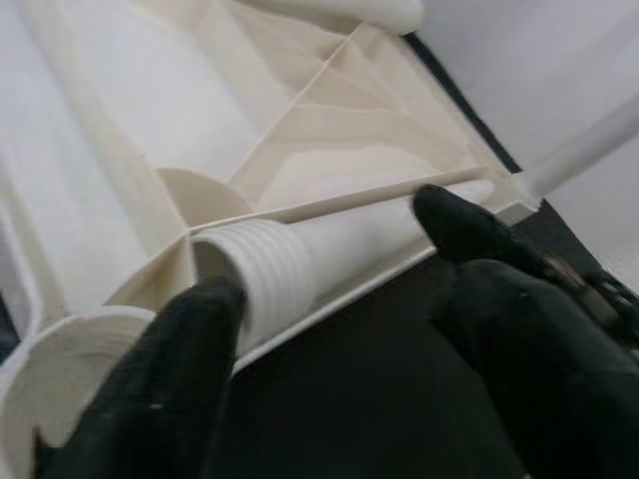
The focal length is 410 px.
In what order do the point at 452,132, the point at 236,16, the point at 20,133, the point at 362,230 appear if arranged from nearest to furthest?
the point at 20,133, the point at 362,230, the point at 236,16, the point at 452,132

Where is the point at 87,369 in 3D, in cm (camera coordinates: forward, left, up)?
(12.8, 7.6, -4.0)

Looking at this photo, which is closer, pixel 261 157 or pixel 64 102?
pixel 64 102

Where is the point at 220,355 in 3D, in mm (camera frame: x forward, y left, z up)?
(76, 20, -21)

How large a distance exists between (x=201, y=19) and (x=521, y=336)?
0.30 m

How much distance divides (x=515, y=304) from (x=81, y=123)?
19.2 cm

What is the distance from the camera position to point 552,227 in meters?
0.58

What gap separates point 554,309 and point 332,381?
0.589 feet

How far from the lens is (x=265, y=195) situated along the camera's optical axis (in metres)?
0.23

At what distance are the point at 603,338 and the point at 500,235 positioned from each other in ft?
0.42

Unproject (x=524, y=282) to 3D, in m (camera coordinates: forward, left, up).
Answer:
(0.077, -0.038, -0.007)

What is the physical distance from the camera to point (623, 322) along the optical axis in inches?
6.67

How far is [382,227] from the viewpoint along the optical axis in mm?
228

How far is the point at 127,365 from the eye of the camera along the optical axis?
64 millimetres

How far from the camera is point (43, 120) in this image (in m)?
0.17

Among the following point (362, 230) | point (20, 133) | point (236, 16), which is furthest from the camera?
point (236, 16)

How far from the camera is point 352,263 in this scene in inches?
8.08

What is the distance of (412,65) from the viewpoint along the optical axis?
46.3cm

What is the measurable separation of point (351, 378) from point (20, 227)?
0.590ft

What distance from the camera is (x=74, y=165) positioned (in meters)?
0.17

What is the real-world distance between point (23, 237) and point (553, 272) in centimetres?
20.6

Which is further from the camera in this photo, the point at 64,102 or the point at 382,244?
the point at 382,244

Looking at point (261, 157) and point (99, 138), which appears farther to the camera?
point (261, 157)
